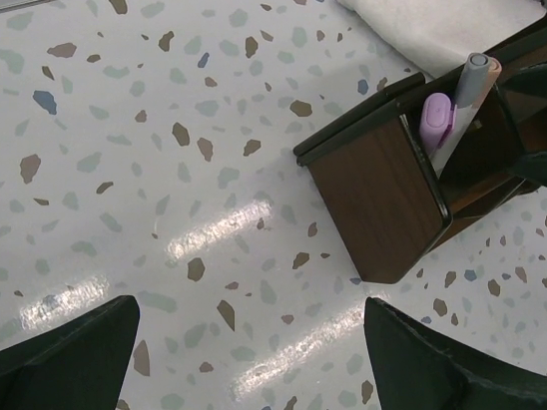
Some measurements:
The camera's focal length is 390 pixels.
Input: Whats the length of the purple marker at (436, 122)
I need it in centimeters. No need to be exact. Just the number.
Output: 3
Input: Camera distance of the purple marker at (436, 122), in centimeters? No need to be exact. Just the number.
Output: 21
